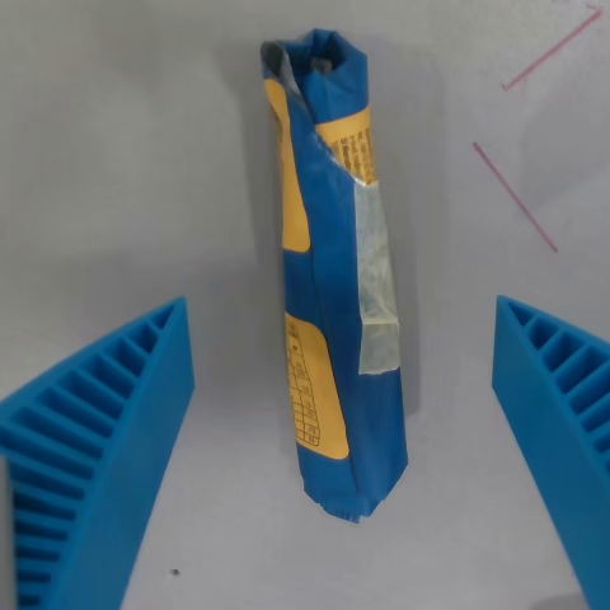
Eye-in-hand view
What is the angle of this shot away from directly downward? 23 deg
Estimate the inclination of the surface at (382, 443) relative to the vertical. 62 deg
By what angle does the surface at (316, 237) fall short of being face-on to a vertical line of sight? 32 deg
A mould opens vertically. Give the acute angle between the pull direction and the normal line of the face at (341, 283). 11 deg
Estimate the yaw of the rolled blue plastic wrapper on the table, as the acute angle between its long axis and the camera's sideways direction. 84 deg
